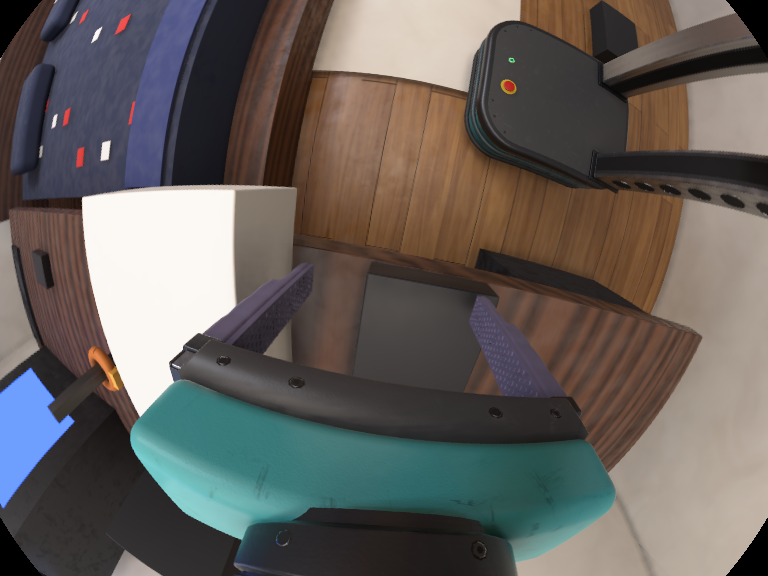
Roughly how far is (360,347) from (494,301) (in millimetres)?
130

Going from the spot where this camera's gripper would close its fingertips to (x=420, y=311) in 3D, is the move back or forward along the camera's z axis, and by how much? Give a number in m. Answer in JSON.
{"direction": "forward", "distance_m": 0.025}

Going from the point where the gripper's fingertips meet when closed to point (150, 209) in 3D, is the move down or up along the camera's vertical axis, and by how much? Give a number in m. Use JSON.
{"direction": "up", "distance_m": 0.063}

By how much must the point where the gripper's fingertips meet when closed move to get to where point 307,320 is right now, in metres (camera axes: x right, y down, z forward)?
(-0.092, 0.031, 0.080)

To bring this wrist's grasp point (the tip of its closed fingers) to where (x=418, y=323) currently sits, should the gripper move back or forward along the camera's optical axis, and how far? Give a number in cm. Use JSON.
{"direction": "forward", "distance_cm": 2.9}

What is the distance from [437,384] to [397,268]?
0.125 m

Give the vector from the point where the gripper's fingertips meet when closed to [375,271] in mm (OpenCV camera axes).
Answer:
(-15, -19, 22)

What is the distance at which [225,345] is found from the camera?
75 mm

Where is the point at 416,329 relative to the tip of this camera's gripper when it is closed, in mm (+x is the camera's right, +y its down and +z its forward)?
(21, 33, 32)

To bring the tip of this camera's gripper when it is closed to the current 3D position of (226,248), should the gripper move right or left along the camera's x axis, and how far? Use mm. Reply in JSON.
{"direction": "left", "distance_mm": 107}

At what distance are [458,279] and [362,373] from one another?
0.132 m

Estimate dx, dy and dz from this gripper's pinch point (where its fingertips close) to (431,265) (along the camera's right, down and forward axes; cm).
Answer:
(4.2, -2.8, 7.0)

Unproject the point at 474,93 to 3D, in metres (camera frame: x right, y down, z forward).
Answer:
(0.273, -0.586, 0.633)

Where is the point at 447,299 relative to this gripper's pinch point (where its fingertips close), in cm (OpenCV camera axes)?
(4.7, 0.5, 2.0)

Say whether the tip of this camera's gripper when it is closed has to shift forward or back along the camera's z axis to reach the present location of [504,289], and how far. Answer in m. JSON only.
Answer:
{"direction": "forward", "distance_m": 0.056}

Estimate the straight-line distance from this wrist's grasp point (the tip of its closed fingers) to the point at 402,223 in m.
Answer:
0.800

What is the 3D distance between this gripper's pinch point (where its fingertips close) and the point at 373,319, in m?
0.042

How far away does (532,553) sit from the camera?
1.74 inches

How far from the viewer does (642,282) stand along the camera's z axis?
974mm

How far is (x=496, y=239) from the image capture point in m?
0.967
